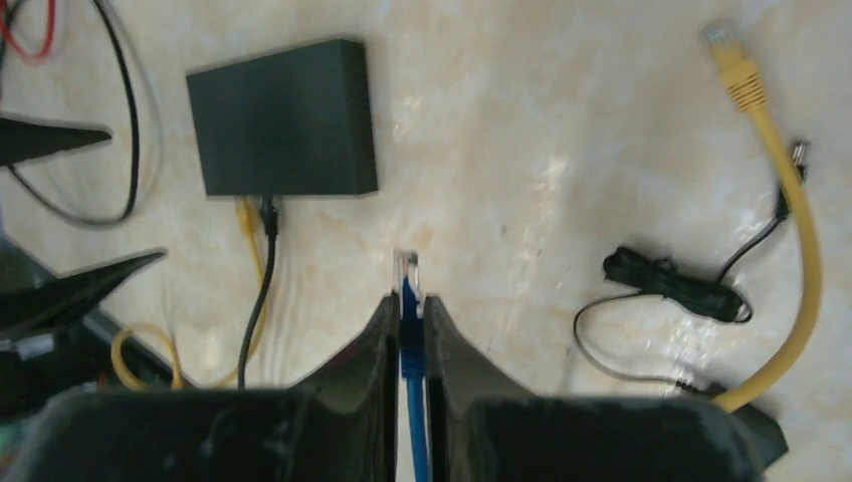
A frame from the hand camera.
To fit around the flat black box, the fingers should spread 9.6 cm.
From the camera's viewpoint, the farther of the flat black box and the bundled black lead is the flat black box.
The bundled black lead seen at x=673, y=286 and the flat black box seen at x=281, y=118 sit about 26.2 cm from each other.
